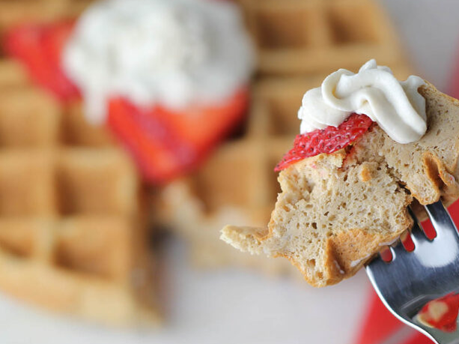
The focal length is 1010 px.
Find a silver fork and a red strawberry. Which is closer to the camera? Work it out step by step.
Silver fork: at (436, 303), depth ≈ 23.8 cm
Red strawberry: at (174, 134), depth ≈ 35.9 cm
Compare the depths: 23.8 < 35.9
Answer: silver fork
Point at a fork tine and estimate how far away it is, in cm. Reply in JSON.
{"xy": [416, 229], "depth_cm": 23.9}
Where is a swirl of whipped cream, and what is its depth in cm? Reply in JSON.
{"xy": [158, 49], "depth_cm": 35.4}
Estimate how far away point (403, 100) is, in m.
0.228
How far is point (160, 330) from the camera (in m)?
0.362
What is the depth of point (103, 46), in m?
0.363
